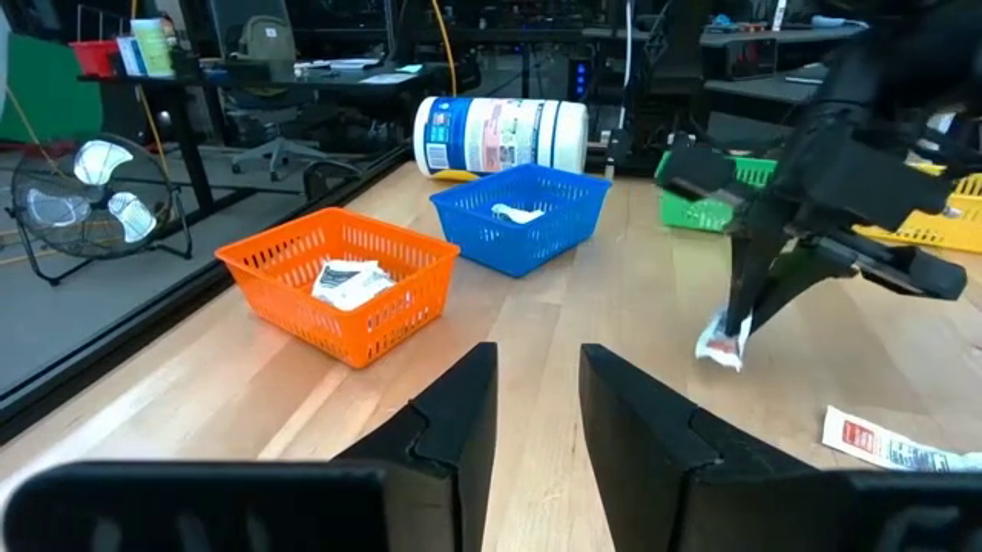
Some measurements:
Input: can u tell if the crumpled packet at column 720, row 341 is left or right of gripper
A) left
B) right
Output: B) right
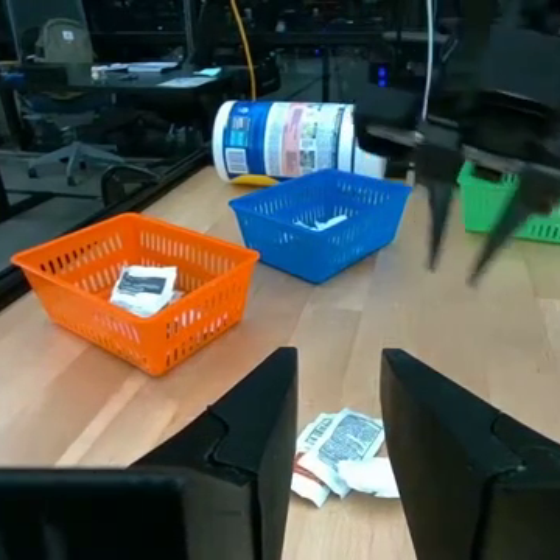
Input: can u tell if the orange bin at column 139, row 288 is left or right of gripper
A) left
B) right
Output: A) left
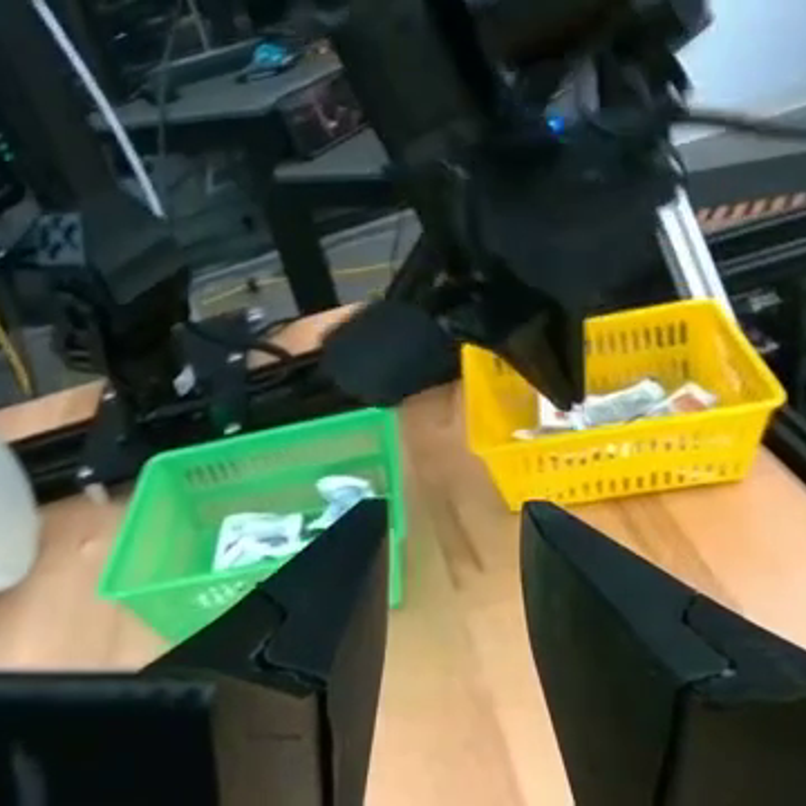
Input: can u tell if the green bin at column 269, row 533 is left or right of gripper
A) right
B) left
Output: B) left
